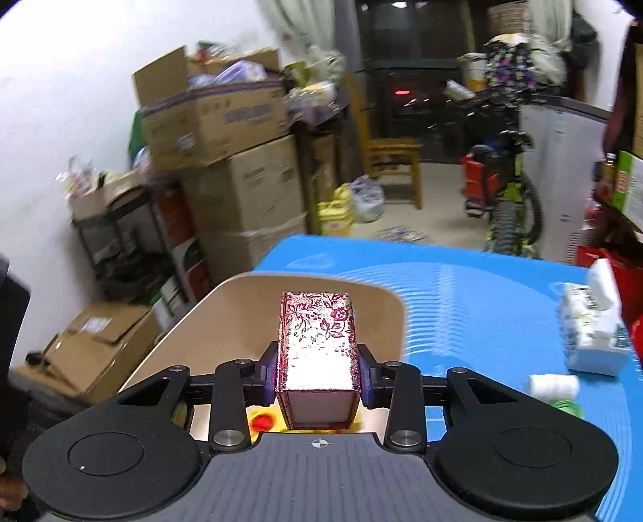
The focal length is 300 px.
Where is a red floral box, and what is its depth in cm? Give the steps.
Position in the image: (318, 341)
Endpoints: (278, 361), (358, 361)
Apparent size = 358 - 278 = 80 px
Physical size ≈ 3.2 cm
Distance = focal length × physical size / apparent size = 300 × 3.2 / 80 = 12.0 cm
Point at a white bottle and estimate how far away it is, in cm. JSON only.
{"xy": [554, 386], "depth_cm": 23.0}
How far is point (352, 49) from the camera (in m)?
1.677
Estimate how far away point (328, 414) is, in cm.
11.4
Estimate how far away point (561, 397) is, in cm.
22.2
